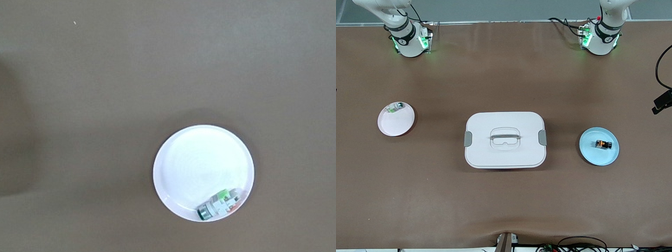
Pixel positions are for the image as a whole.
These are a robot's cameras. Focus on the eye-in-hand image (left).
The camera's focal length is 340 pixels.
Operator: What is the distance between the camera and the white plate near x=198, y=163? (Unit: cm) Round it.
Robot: Roughly 62 centimeters.
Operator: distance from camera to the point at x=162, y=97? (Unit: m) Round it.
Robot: It's roughly 0.61 meters from the lens.
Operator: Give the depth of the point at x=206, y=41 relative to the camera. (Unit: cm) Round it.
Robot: It's roughly 59 centimeters from the lens.
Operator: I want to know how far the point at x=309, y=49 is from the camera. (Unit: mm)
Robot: Roughly 573 millimeters from the viewpoint.
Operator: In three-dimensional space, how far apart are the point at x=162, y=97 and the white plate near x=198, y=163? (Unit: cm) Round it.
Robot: roughly 14 centimeters
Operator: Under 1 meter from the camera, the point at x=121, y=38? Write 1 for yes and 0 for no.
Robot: 1
